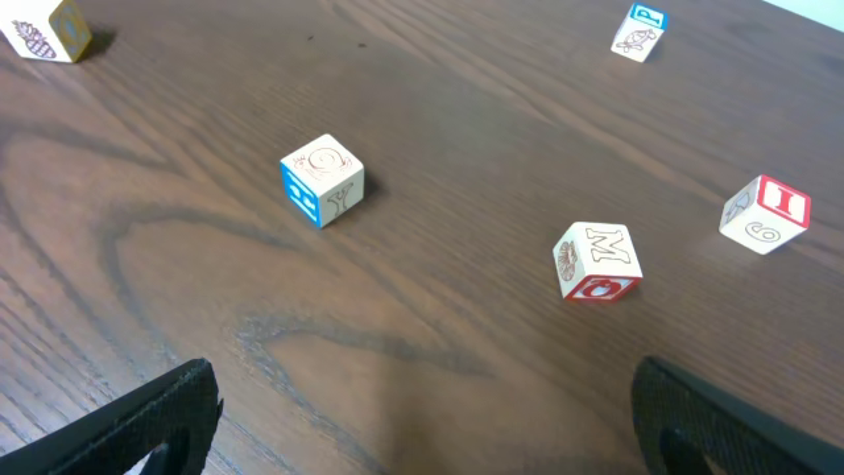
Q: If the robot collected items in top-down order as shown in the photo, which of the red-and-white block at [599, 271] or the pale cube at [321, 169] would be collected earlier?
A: the pale cube
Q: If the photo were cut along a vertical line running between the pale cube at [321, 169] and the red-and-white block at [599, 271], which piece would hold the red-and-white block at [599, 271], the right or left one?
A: right
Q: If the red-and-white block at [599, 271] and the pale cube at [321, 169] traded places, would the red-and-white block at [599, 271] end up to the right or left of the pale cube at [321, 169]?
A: left
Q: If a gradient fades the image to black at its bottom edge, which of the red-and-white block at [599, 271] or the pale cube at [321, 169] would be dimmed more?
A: the red-and-white block
